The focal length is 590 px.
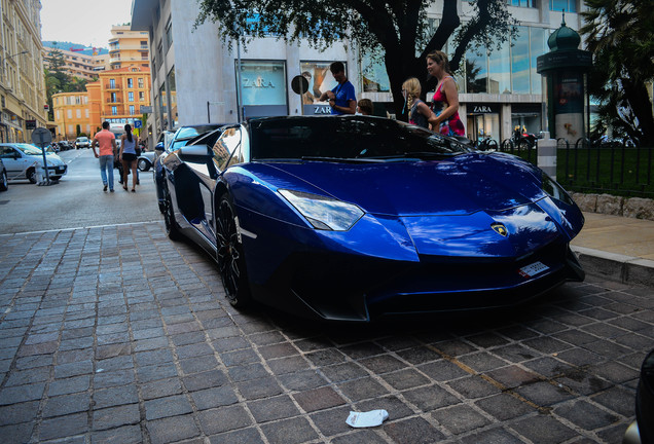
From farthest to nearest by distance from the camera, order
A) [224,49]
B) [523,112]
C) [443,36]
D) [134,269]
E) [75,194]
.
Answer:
[523,112], [224,49], [75,194], [443,36], [134,269]

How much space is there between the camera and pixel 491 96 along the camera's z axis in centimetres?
3575

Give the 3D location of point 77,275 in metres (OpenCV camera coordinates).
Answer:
(-2.15, 0.47, 5.10)

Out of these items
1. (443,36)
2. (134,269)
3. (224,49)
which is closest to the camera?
(134,269)

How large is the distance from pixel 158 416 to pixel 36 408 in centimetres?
57

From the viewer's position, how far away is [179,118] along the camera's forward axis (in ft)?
99.6

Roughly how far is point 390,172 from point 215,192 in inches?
51.2

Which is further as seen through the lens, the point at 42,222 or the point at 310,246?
the point at 42,222

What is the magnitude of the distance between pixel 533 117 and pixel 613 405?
126ft

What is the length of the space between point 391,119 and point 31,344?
296 cm

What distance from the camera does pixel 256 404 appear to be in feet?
7.97

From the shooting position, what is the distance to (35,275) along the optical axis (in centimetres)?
516

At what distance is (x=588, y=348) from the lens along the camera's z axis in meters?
2.89

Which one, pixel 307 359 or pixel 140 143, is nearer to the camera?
pixel 307 359

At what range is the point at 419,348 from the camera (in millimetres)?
2977

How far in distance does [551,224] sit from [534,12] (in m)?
38.4

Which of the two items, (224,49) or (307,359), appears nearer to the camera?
(307,359)

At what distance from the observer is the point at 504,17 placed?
1386cm

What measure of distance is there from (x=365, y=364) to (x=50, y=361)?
163 cm

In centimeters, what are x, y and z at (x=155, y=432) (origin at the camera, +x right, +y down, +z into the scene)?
(-65, 79, 223)

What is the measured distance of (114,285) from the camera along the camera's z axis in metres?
4.69

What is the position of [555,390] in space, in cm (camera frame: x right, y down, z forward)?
(95, 69, 244)

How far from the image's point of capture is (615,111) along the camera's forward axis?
64.9ft
